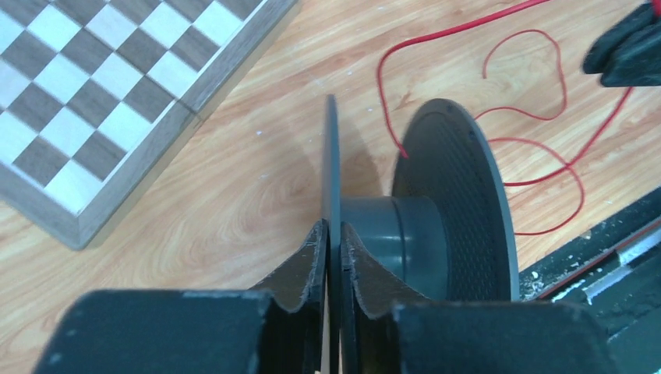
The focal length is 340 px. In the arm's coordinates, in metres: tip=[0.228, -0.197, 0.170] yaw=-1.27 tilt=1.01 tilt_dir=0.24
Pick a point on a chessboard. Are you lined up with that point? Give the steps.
Chessboard: pixel (122, 69)
Spot straight below the gripper: (315, 228)
Gap right in the image ≈ -0.161 m
Gap up in the image ≈ 0.126 m
Image right, in the arm's axes = (cos(yaw), sin(yaw)) = (cos(-1.27), sin(-1.27)) = (0.296, -0.955)
Image up, in the arm's axes = (-sin(yaw), cos(yaw)) = (0.955, 0.296)
Move = gap right * image right + gap up * image up = -0.161 * (0.296, -0.955) + 0.126 * (0.955, 0.296) = (0.073, 0.191) m
Target = tip + move = (0.228, -0.197) + (0.073, 0.191) = (0.301, -0.006) m
Length of the move = sqrt(0.073^2 + 0.191^2) = 0.204 m
Lined up (within 0.02 m)? 0.204 >= 0.02, so no
